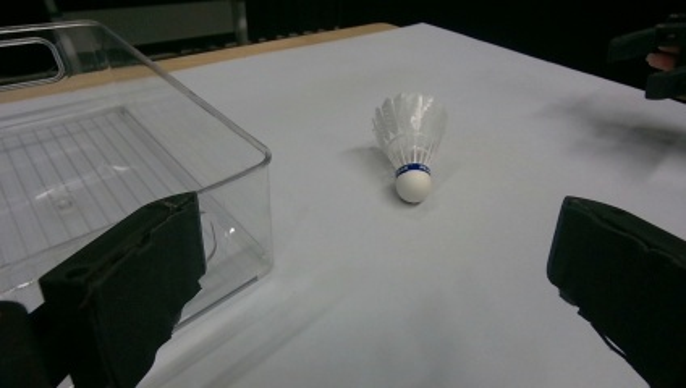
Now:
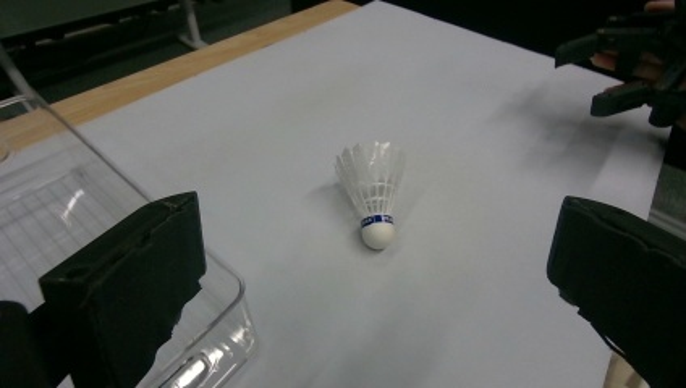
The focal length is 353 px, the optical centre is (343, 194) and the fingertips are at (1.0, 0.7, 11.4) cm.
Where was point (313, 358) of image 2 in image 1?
[330, 289]
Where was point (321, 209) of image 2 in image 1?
[354, 165]
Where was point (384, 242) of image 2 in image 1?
[419, 194]
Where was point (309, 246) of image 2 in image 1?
[339, 193]
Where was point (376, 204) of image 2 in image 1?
[414, 154]
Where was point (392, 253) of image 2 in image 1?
[426, 209]
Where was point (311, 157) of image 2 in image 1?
[348, 125]
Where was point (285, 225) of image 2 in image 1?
[316, 173]
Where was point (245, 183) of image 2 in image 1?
[280, 137]
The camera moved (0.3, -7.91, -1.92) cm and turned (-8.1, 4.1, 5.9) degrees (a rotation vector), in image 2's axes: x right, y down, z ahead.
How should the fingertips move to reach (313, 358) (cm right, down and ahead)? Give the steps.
In image 1: (330, 289)
Lens distortion: small
Without the rotation = (330, 289) rotated by (8.1, -4.1, -5.9) degrees = (312, 240)
Parallax in y = 240 - 358 = -118 px
Pixels from centre = 240 - 194 = 46 px
Depth = (focal length * move down - pixels from centre * move ahead) / parallax = (353 * (-7.91) - 46 * (-1.92)) / (-118) = (-2792.23 - (-88.32)) / (-118) = -2703.91 / (-118) = 22.9 cm
Right of the camera = (x - centre x) * depth / focal length = (313 - 343) * 22.9 / 353 = -1.9 cm
Down from the camera = (y - centre y) * depth / focal length = (358 - 194) * 22.9 / 353 = 10.6 cm
Offset = (right, down, depth) - fingertips = (-1.9, 10.6, 22.9) - (1.0, 0.7, 11.4) = (-2.9, 9.9, 11.5) cm
If I closed now, would that point be between the fingertips? no
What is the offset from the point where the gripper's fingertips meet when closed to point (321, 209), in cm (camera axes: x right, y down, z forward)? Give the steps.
In image 1: (354, 165)
Lens distortion: small
Without the rotation = (354, 165) rotated by (8.1, -4.1, -5.9) degrees = (323, 114)
Parallax in y = 114 - 209 = -95 px
Pixels from centre = 114 - 194 = -80 px
Depth = (focal length * move down - pixels from centre * move ahead) / parallax = (353 * (-7.91) - (-80) * (-1.92)) / (-95) = (-2792.23 - 153.6) / (-95) = -2945.83 / (-95) = 31.0 cm
Right of the camera = (x - centre x) * depth / focal length = (321 - 343) * 31.0 / 353 = -1.9 cm
Down from the camera = (y - centre y) * depth / focal length = (209 - 194) * 31.0 / 353 = 1.3 cm
Offset = (right, down, depth) - fingertips = (-1.9, 1.3, 31.0) - (1.0, 0.7, 11.4) = (-2.9, 0.6, 19.6) cm
If I closed now, would that point be between the fingertips? no
